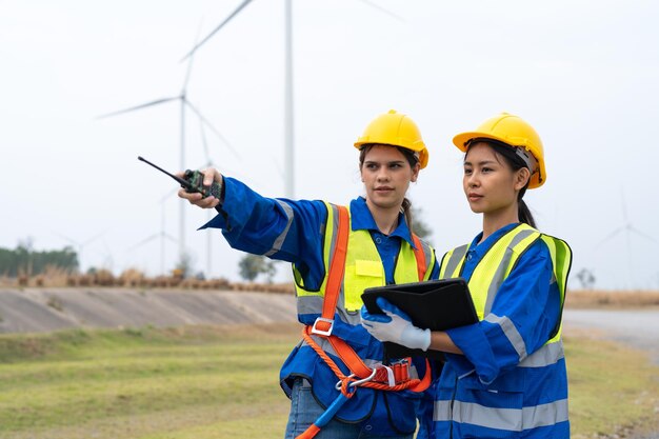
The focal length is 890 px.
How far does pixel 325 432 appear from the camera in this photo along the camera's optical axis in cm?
373

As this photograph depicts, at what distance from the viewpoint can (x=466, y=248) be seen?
3.71m

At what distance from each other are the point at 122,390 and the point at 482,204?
8248 mm

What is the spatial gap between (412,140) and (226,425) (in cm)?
556

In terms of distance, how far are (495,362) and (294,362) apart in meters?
1.04

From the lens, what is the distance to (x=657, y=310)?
5116cm

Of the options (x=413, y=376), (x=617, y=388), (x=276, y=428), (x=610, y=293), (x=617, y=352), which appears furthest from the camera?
(x=610, y=293)

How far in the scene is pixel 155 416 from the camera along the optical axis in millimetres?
9578

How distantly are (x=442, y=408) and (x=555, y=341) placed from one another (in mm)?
498

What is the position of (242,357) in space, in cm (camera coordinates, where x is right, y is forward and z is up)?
(-151, 1548, -239)

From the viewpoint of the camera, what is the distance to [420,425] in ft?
12.2

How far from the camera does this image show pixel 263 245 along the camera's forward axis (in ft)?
12.5

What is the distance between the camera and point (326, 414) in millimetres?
3678

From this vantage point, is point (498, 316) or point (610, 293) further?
point (610, 293)

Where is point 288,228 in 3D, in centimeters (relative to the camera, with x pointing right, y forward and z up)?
(-17, 383, -4)

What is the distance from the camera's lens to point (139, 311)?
68.6 feet

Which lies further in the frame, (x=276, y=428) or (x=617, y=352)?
(x=617, y=352)

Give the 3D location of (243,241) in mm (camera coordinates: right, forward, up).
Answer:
(-364, 3779, -94)

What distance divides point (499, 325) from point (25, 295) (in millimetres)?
17122

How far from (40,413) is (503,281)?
7.30 m

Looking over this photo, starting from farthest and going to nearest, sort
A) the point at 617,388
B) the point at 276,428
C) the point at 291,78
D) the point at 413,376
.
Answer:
the point at 291,78
the point at 617,388
the point at 276,428
the point at 413,376

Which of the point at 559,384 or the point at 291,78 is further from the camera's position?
the point at 291,78

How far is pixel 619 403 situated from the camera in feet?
37.8
